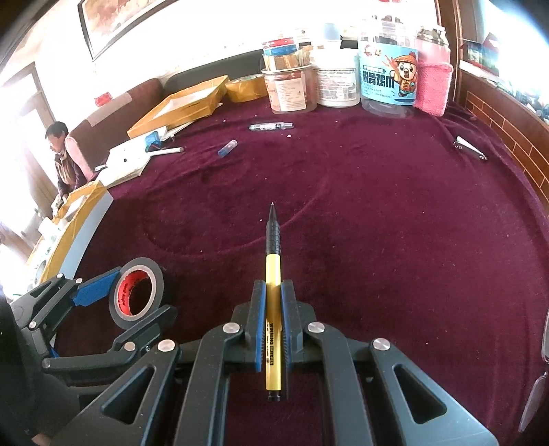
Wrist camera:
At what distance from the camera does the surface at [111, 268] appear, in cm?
17.4 centimeters

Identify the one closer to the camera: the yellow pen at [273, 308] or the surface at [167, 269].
The yellow pen at [273, 308]

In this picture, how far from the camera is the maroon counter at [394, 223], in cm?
14.7 centimeters

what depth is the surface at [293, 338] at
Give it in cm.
7.4 centimeters

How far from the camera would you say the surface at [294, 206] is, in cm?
17.8 centimeters

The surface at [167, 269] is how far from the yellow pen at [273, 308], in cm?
10.6 centimeters

